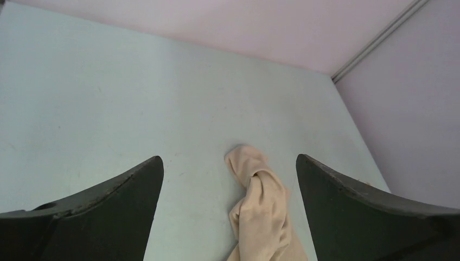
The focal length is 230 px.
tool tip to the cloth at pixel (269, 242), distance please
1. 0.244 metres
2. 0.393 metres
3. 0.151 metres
2. 0.393 metres

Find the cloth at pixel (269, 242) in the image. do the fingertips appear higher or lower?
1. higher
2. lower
1. higher

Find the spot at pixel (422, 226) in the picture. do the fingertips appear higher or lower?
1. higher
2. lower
1. higher

